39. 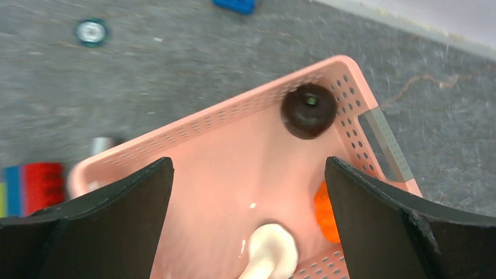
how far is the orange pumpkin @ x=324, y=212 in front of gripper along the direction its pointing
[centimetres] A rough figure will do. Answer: About 3 cm
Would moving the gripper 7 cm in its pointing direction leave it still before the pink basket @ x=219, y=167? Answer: Yes
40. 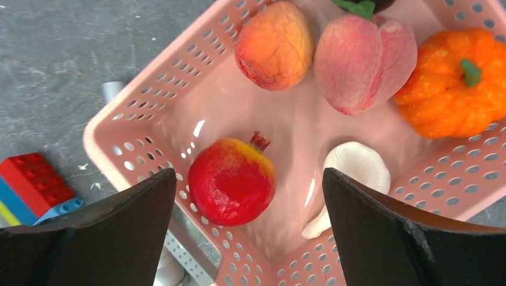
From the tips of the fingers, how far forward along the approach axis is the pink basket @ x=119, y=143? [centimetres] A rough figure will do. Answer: About 4 cm
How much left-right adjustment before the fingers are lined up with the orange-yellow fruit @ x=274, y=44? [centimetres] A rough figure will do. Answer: 2 cm right
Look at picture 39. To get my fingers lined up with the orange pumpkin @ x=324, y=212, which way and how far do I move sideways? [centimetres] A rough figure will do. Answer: 8 cm right
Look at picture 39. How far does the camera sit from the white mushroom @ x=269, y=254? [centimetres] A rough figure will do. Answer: About 29 cm
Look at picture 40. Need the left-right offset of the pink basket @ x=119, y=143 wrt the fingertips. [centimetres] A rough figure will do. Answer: 10 cm left
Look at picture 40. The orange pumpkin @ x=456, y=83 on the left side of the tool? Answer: No
